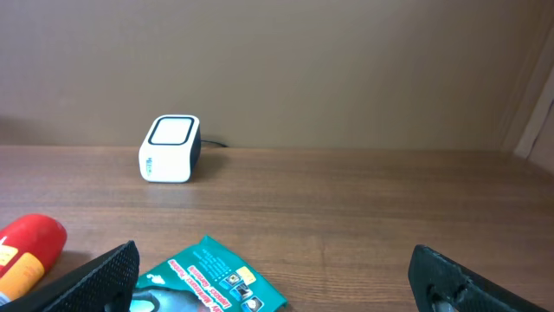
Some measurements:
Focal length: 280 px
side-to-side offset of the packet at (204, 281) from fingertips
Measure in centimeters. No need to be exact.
left 7 centimeters
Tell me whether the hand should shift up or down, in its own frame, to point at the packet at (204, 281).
down
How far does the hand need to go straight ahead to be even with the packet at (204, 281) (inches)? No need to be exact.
5 inches
